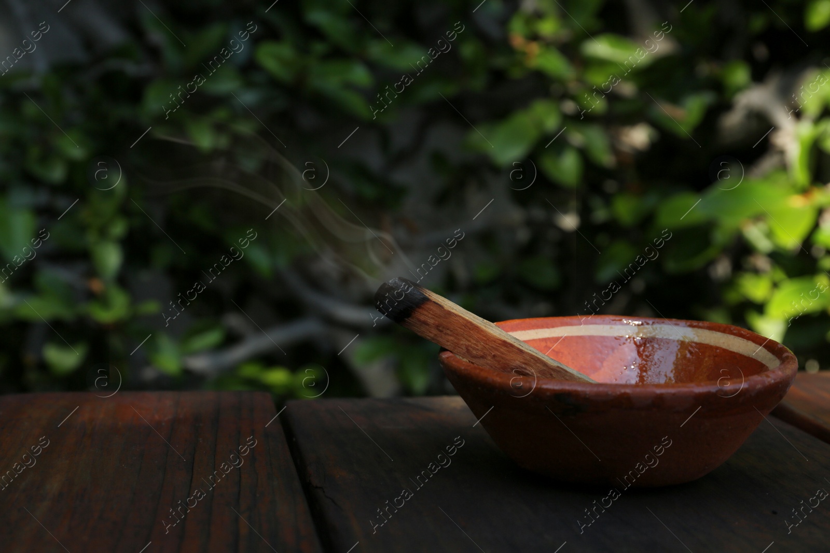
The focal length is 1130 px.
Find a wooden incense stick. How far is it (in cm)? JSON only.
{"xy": [466, 332], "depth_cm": 45.9}
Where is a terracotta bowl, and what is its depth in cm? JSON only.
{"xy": [632, 397], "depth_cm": 41.5}
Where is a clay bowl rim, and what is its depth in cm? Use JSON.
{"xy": [633, 390], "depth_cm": 41.6}
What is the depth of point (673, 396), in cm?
41.6
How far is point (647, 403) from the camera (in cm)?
41.6
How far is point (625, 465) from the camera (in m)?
0.433
